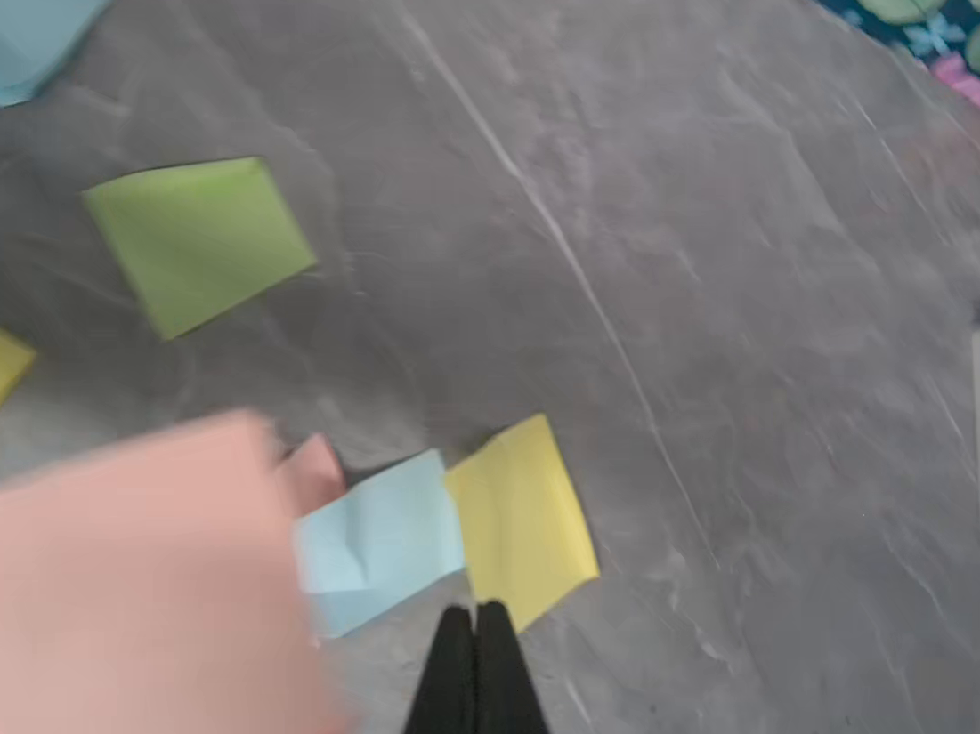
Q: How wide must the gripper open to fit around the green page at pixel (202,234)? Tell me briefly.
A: To fit around the green page at pixel (202,234), the fingers should spread 7.7 centimetres.
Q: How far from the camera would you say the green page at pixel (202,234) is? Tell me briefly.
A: The camera is separated from the green page at pixel (202,234) by 28.1 centimetres.
